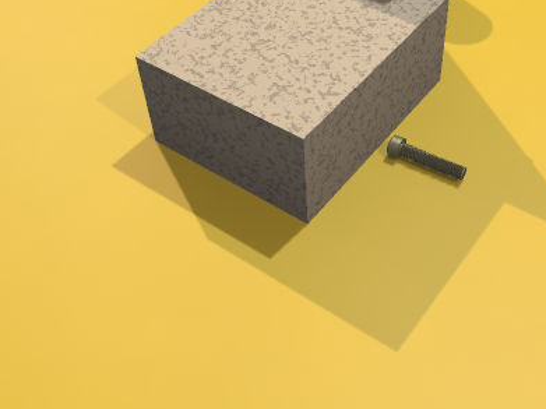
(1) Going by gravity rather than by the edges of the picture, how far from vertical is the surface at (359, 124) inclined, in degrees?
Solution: 0
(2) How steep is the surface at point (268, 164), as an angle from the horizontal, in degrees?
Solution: 90
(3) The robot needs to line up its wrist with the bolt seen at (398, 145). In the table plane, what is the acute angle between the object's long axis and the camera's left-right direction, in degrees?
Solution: 34
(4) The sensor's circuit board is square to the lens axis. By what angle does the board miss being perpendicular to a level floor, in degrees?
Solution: 49
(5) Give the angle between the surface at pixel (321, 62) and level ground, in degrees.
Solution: 0
